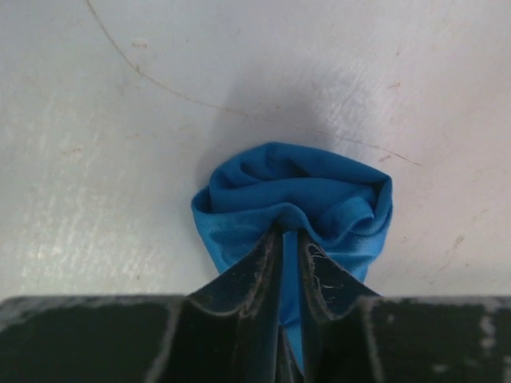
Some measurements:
Q1. From the tips of the fingers, how far forward along the approach axis is the narrow blue napkin at x=295, y=185?
A1. 6 mm

Q2. How much left-right adjustment before the fingers are lined up with the narrow blue napkin at x=295, y=185?
A2. 4 mm to the right

